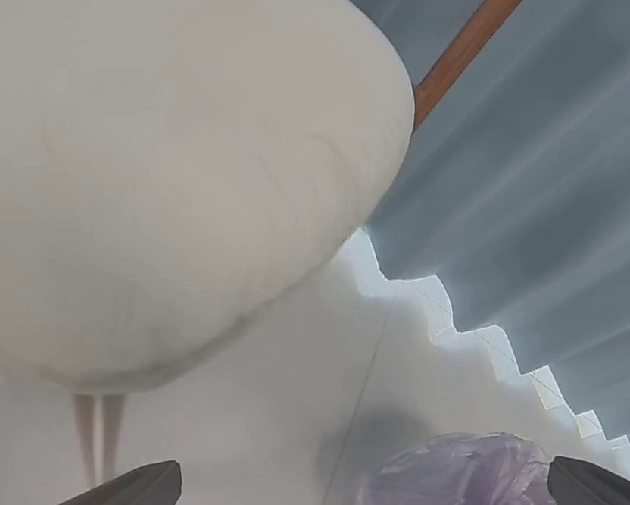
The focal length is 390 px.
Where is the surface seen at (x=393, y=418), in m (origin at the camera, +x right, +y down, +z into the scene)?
(0.131, 0.284, 0.628)

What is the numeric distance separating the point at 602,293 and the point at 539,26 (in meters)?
0.522

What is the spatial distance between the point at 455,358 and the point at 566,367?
32.9 centimetres

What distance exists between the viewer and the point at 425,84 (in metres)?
0.381

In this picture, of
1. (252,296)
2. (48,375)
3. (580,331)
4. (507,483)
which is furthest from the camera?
(580,331)

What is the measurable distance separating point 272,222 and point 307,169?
0.033 metres

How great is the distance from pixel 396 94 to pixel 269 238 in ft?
0.561

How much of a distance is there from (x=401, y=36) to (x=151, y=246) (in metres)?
0.513

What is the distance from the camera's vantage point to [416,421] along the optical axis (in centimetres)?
64.5

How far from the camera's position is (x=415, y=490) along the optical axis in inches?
14.23

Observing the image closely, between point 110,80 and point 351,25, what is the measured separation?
20.9cm

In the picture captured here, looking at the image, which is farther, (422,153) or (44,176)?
(422,153)

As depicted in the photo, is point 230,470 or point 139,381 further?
point 230,470

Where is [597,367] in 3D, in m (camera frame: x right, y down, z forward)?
(0.663, 0.268, 0.765)

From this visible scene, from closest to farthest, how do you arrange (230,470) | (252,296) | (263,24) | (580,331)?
(252,296) < (263,24) < (230,470) < (580,331)

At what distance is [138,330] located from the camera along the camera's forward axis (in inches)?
3.98

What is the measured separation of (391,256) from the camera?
28.96 inches

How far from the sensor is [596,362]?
0.766 metres

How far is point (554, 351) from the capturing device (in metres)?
0.741

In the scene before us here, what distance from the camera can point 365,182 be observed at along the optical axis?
18.0 centimetres

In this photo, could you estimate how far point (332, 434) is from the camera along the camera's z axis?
56.4 cm

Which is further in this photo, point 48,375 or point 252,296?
point 252,296

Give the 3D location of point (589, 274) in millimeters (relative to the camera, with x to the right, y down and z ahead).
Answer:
(552, 40, 681)
